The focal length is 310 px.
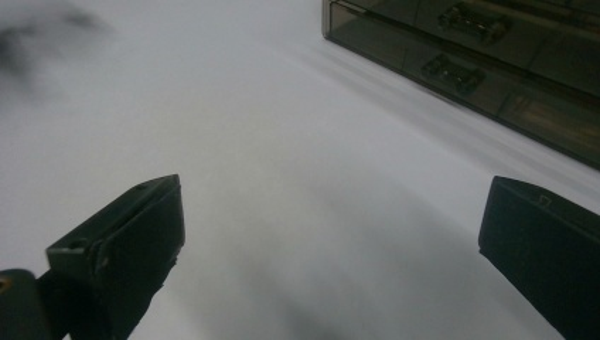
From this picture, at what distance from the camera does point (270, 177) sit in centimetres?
18.2

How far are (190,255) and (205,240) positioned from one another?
0.035 feet

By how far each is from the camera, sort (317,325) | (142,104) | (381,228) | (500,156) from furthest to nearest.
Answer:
(142,104), (500,156), (381,228), (317,325)

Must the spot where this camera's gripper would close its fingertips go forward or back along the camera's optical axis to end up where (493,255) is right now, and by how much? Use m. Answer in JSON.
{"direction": "back", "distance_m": 0.026}

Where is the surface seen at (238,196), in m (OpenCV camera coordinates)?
(-0.035, 0.015, 0.176)

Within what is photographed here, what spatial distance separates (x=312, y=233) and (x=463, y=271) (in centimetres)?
7.3

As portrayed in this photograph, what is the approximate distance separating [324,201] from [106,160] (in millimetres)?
145

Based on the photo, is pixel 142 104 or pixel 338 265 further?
pixel 142 104

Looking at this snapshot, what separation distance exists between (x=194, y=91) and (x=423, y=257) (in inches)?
7.70

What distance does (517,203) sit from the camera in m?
0.078

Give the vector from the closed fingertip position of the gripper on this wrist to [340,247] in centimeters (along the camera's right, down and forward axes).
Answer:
(1.1, 3.2, 4.1)

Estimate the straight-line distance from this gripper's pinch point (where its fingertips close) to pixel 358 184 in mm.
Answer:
67

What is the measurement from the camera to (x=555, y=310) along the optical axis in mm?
69

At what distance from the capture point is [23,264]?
160 mm

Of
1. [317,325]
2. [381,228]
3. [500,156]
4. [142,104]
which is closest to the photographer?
[317,325]

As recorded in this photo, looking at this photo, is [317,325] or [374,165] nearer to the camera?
[317,325]

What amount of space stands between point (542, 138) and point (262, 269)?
0.177 m

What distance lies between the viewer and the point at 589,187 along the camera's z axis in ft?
0.535

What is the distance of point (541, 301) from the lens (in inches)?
2.86

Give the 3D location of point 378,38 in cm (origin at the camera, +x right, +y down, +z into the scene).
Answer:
(5.8, -9.6, 22.6)

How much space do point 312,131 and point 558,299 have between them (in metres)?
0.153

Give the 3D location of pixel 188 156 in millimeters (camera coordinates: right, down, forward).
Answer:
(-71, -8, 197)

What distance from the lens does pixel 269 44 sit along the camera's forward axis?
27.0 centimetres

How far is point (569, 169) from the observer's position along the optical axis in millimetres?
171

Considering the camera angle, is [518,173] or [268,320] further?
[518,173]

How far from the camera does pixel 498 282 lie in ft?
0.451

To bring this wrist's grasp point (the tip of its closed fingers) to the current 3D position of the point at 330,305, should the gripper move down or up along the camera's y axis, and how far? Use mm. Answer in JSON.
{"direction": "down", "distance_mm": 54}
